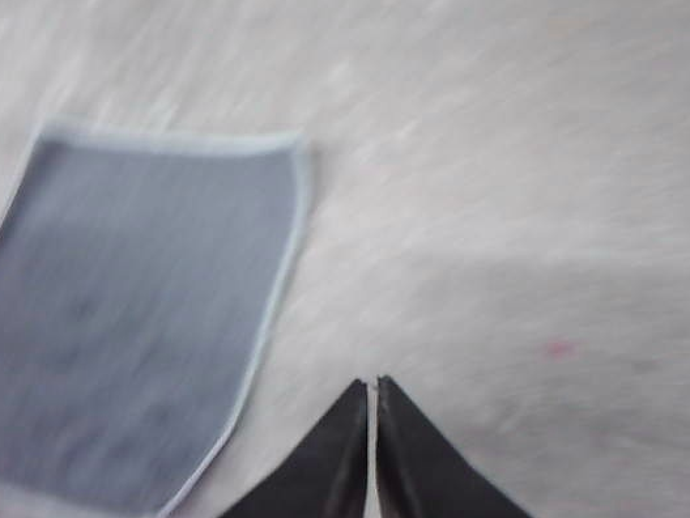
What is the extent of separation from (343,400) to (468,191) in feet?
0.80

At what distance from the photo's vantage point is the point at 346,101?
40.0 centimetres

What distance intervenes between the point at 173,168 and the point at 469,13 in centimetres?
23.1

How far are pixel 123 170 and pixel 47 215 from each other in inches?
2.40

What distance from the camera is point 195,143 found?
1.383 feet

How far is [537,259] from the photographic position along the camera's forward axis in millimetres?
305

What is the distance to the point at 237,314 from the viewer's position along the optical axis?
13.49 inches

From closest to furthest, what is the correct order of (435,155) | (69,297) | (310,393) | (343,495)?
1. (343,495)
2. (310,393)
3. (435,155)
4. (69,297)

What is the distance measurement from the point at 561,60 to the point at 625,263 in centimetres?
14.5

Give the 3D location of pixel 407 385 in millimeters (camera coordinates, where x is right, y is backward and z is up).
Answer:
(31, -294, -63)

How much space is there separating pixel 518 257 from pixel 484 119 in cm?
9.8

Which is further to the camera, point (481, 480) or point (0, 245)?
point (0, 245)

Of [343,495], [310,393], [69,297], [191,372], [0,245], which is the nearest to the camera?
[343,495]

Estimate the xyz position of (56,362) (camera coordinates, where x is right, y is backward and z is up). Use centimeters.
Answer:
(-17.1, -36.1, -6.2)

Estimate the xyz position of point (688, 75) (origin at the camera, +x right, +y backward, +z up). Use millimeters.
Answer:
(197, -332, 105)

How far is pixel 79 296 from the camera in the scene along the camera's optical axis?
0.38 metres

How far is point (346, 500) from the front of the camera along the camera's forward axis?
8.2 cm

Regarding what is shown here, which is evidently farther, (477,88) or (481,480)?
(477,88)

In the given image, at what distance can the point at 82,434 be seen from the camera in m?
0.33

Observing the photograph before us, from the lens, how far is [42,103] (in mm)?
495

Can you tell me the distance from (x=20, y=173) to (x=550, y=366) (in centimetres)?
40.5

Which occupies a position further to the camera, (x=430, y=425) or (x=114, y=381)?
(x=114, y=381)

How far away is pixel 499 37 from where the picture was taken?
38.8 cm
